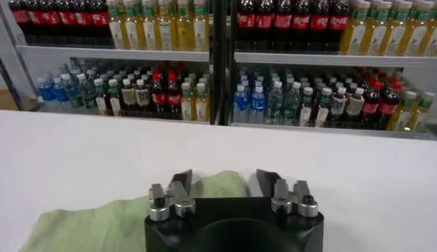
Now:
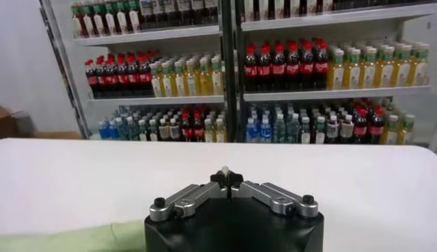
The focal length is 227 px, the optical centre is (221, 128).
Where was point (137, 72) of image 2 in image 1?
[88, 10]
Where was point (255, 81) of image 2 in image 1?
[251, 35]
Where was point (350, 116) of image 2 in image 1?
[361, 90]
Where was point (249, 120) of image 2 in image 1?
[239, 87]
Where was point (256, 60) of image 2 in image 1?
[255, 6]
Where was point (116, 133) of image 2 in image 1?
[64, 94]
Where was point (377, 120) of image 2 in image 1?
[391, 96]
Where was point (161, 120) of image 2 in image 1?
[125, 81]
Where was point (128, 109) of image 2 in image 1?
[81, 64]
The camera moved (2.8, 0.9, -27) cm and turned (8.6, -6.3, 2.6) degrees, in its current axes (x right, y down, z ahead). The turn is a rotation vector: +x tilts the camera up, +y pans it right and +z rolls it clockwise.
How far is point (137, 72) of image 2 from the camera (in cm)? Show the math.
Match in image 1: (88, 10)
Lens distortion: small
Without the rotation = (88, 10) rotated by (-8.6, 6.3, -2.6) degrees = (122, 60)
Parallax in x = 122 - 137 = -15 px
Pixels from centre = 122 - 221 = -99 px
Depth = (focal length × move right - pixels from centre × move ahead) / parallax = (227 × 2.8 - (-99) × (-27)) / (-15) = (635.6 - 2673) / (-15) = -2037.4 / (-15) = 135.8 cm
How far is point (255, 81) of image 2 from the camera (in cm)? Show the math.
Match in image 1: (251, 35)
Lens distortion: small
Without the rotation = (251, 35) rotated by (-8.6, 6.3, -2.6) degrees = (271, 70)
Parallax in x = 271 - 255 = 16 px
Pixels from centre = 271 - 221 = 50 px
Depth = (focal length × move right - pixels from centre × move ahead) / parallax = (227 × 2.8 - 50 × (-27)) / 16 = (635.6 - (-1350)) / 16 = 1985.6 / 16 = 124.1 cm
